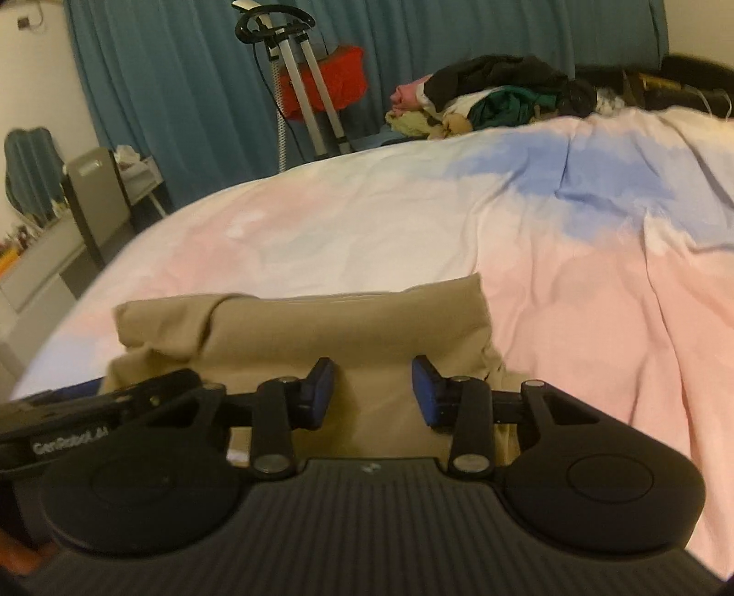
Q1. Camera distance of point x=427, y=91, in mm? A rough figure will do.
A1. approx. 980 mm

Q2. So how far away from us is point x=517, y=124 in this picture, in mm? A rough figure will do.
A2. approx. 925 mm

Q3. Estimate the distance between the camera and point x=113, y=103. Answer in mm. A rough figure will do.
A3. approx. 1272 mm

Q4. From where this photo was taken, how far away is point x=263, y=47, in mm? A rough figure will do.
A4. approx. 1184 mm

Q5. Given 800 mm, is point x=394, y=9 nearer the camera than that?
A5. no

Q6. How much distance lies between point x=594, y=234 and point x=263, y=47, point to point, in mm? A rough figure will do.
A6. approx. 1547 mm

